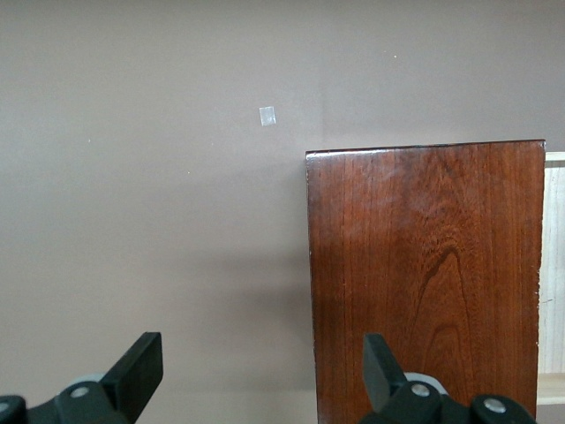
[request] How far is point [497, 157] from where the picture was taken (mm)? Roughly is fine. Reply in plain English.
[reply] Point [497, 157] sits about 366 millimetres away.
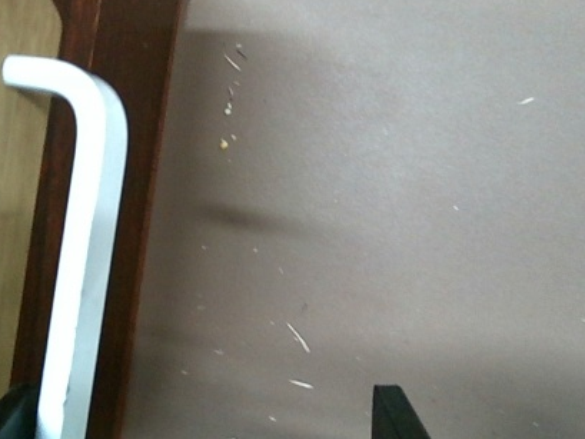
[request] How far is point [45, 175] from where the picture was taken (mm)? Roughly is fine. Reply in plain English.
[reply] Point [45, 175] sits about 166 millimetres away.
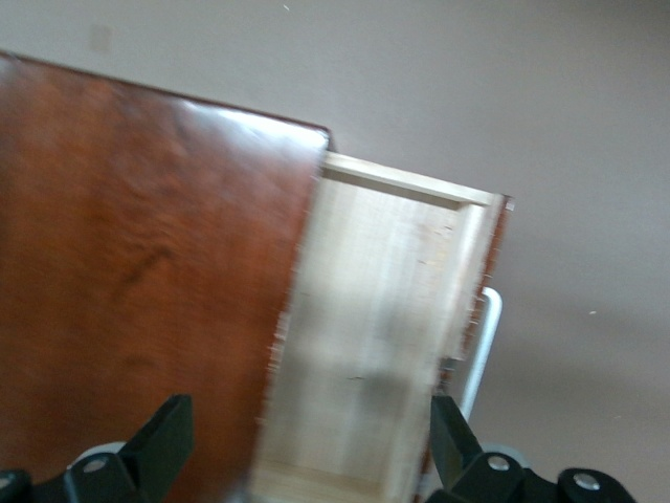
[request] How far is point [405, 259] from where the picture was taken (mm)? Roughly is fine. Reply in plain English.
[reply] Point [405, 259] sits about 392 millimetres away.
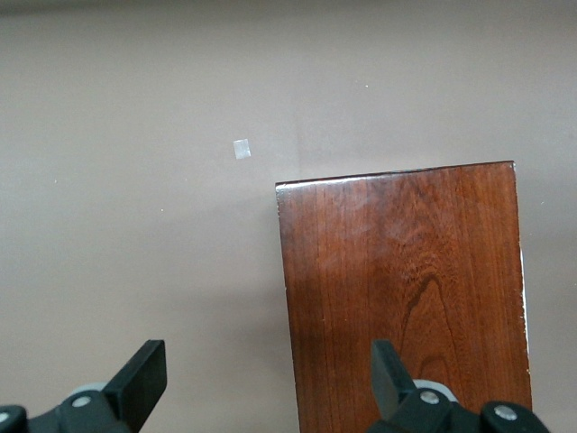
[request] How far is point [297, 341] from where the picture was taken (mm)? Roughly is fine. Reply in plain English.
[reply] Point [297, 341] sits about 375 millimetres away.
